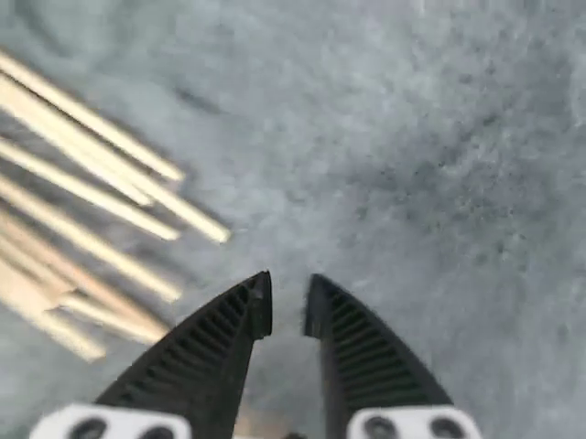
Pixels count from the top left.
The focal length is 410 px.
depth check: the spot at 50,50 beyond the spot at 579,401?
No
Tell me the distance from the viewpoint to the spot at 101,98. Use mm.
170
Determine the distance from the chopsticks located at 92,192 to the spot at 101,98. Use mm.
39
Please tell me the depth of the chopsticks located at 92,192 as seen from the camera. Use mm.
174
What depth does the camera see the spot at 221,253 at? Use mm.
182
If you measured straight from the spot at 221,253 to the spot at 273,109 with a ruler, what would you get? Use mm.
66
How far off is the spot at 375,182 from whoever took this picture? Use mm.
179
Need depth of the spot at 273,109 from the camera. Use mm.
173
